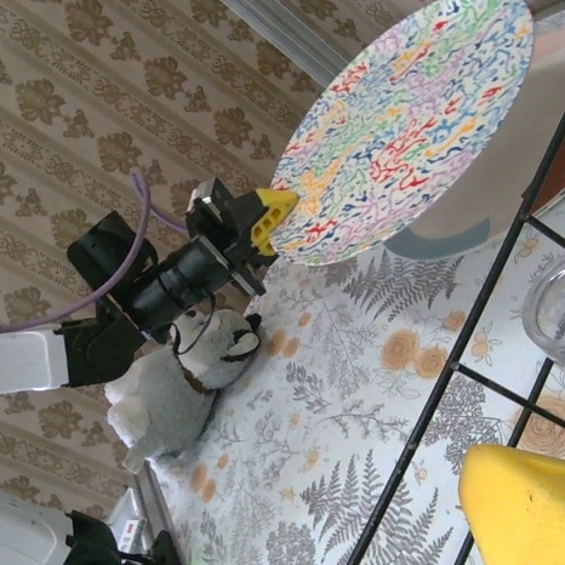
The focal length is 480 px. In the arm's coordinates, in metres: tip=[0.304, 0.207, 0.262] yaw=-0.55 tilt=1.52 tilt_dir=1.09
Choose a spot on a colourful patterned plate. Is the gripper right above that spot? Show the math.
Colourful patterned plate: pixel (407, 115)
Going straight down, the gripper lands: right of the image
Gap right in the image: about 0.097 m (measured in the arm's xy plane; from this camera angle, the point appears left of the landing spot)
Gap up in the image: about 0.321 m
Image right, in the arm's axes = (cos(yaw), sin(yaw)) = (cos(-0.55), sin(-0.55)) = (0.853, -0.523)
Image up, in the arm's axes = (-sin(yaw), cos(yaw)) = (0.523, 0.853)
Move = gap right * image right + gap up * image up = 0.097 * (0.853, -0.523) + 0.321 * (0.523, 0.853) = (0.251, 0.223) m
Goal = tip + move = (0.304, 0.207) + (0.251, 0.223) = (0.555, 0.430) m
Distance to move = sqrt(0.251^2 + 0.223^2) = 0.336 m
Lined up (within 0.02 m)? 0.336 >= 0.02, so no
